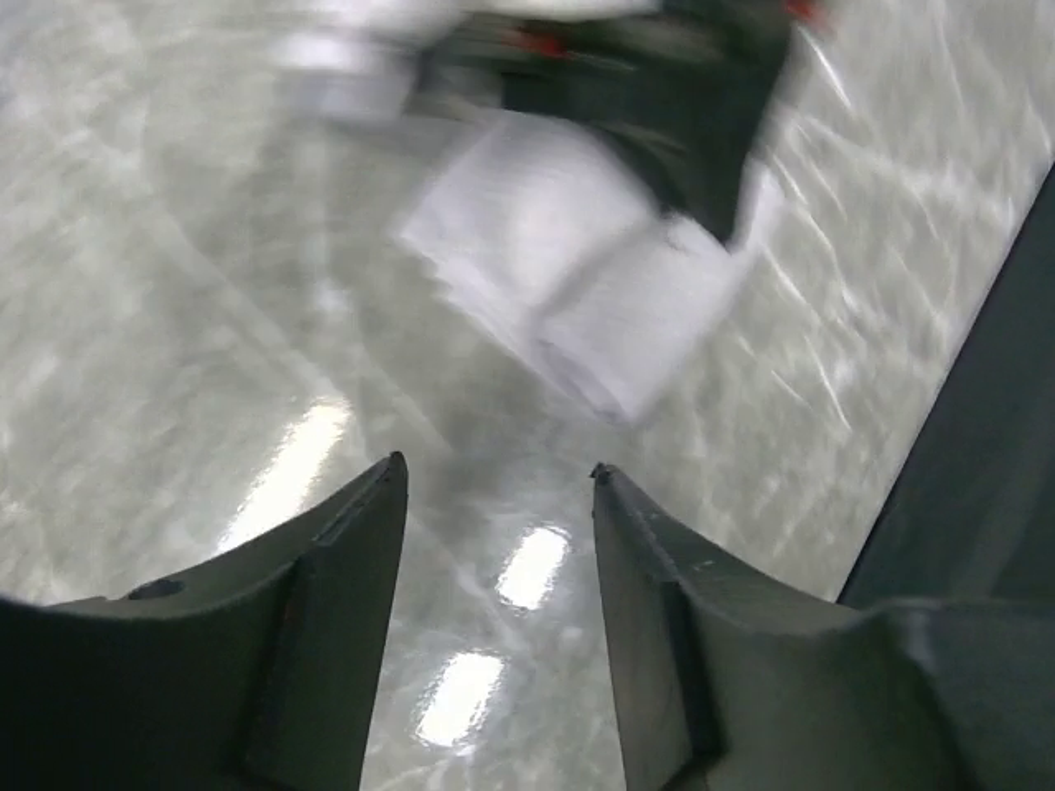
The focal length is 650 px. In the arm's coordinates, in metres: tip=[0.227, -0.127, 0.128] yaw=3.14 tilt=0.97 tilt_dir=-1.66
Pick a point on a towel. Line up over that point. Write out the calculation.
Towel: pixel (561, 279)
Going straight down, the gripper lands at: (475, 465)
Gap right in the picture ≈ 0.036 m
Gap up in the picture ≈ 0.080 m
Picture right, in the arm's axes = (cos(yaw), sin(yaw)) = (cos(3.14), sin(3.14)) = (-1.000, 0.002)
Picture up, in the arm's axes = (-sin(yaw), cos(yaw)) = (-0.002, -1.000)
Move = gap right * picture right + gap up * picture up = 0.036 * (-1.000, 0.002) + 0.080 * (-0.002, -1.000) = (-0.036, -0.080) m
New position = tip + move = (0.227, -0.127) + (-0.036, -0.080) = (0.191, -0.207) m
Distance to move = sqrt((-0.036)^2 + (-0.080)^2) = 0.088 m
Lined up before the move (within 0.02 m)? 0.088 >= 0.02, so no
